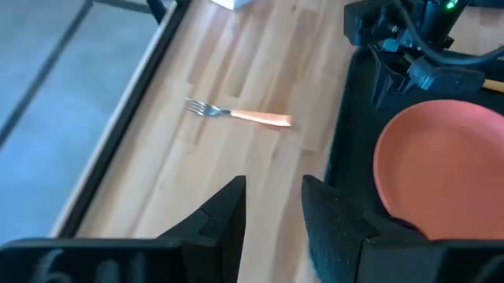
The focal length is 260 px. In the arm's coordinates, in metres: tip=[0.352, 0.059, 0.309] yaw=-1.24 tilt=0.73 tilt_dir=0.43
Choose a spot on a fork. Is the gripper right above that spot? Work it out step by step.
Fork: at (207, 110)
Spot straight below the gripper: (278, 229)
Error right in the picture ≈ -0.126 m
Error up in the picture ≈ 0.215 m
Picture right, in the arm's axes = (cos(yaw), sin(yaw)) = (cos(-1.24), sin(-1.24)) = (0.325, -0.946)
Picture up, in the arm's axes = (-sin(yaw), cos(yaw)) = (0.946, 0.325)
Move = error right × picture right + error up × picture up = -0.126 × (0.325, -0.946) + 0.215 × (0.946, 0.325) = (0.162, 0.189) m
New position = tip + move = (0.352, 0.059) + (0.162, 0.189) = (0.514, 0.248) m
Length of the move = √(0.162² + 0.189²) = 0.249 m
Lined up (within 0.02 m)? 0.249 ≥ 0.02, so no
